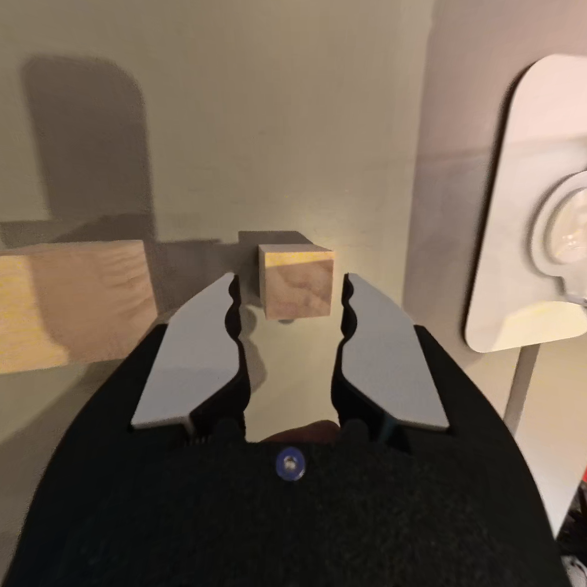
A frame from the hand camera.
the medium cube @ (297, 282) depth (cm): 13.7
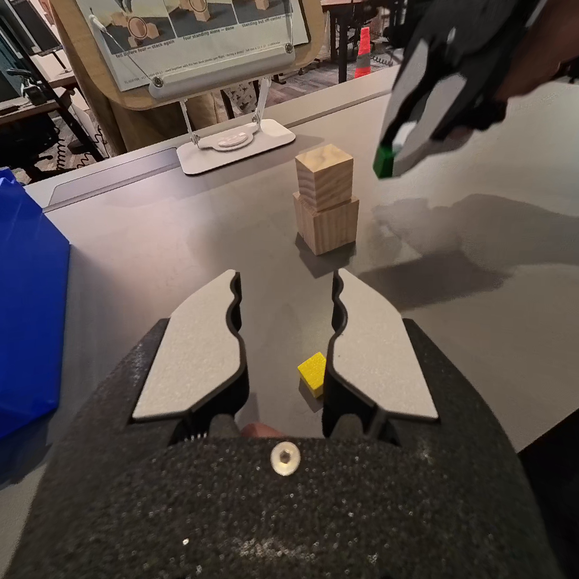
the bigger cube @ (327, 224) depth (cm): 24.0
